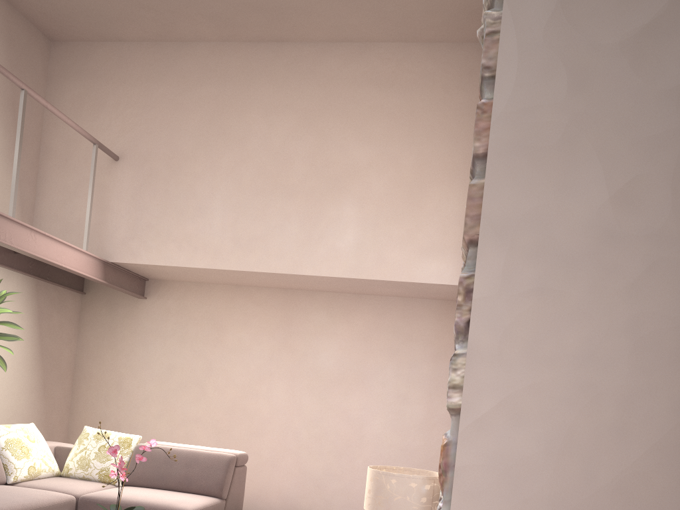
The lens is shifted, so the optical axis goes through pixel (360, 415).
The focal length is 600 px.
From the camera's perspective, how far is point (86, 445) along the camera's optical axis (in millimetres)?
4536

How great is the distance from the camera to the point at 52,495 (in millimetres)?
3758

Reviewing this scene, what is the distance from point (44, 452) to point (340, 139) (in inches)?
138

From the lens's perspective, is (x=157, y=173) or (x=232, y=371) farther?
(x=232, y=371)

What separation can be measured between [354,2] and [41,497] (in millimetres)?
4285

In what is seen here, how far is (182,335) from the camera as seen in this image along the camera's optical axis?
20.1 feet

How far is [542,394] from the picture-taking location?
1.67 feet

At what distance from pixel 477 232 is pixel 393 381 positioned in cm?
525

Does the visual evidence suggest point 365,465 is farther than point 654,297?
Yes

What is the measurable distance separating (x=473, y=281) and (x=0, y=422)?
588cm

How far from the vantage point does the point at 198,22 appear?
5128 millimetres

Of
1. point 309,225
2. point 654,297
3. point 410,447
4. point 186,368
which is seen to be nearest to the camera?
point 654,297

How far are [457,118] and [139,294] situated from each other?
347 cm

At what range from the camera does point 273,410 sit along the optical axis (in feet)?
19.6

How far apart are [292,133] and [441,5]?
1534 millimetres

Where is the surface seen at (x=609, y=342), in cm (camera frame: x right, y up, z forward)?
(21, 6, 50)

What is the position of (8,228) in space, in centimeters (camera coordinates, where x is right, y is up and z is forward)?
(-253, 135, 432)

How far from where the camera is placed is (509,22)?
0.51 meters

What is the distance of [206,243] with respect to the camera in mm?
5378

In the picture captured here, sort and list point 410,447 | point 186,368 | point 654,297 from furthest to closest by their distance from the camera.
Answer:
point 186,368
point 410,447
point 654,297

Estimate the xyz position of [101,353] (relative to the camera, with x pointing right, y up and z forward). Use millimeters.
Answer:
(-2696, 649, 6278)

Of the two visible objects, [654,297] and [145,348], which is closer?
[654,297]

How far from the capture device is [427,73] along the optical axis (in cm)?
507
